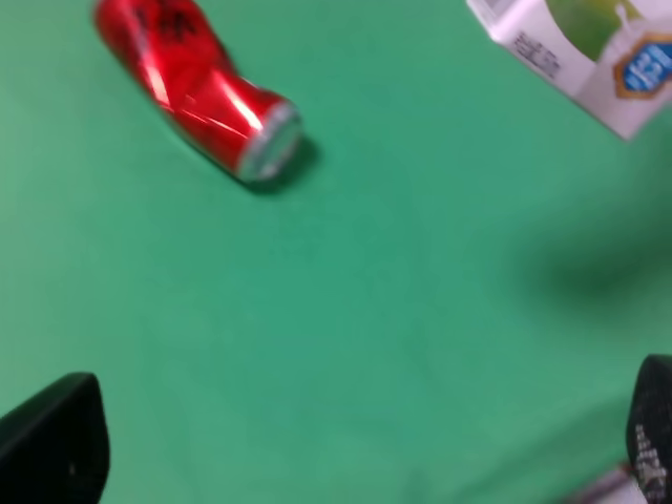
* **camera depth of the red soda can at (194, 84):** 35.3cm
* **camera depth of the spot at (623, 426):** 36.5cm
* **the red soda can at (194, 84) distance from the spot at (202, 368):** 15.4cm
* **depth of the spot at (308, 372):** 34.2cm
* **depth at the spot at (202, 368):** 33.2cm
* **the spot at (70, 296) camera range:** 33.5cm
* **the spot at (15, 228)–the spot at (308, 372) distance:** 17.5cm
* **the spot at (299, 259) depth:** 36.9cm
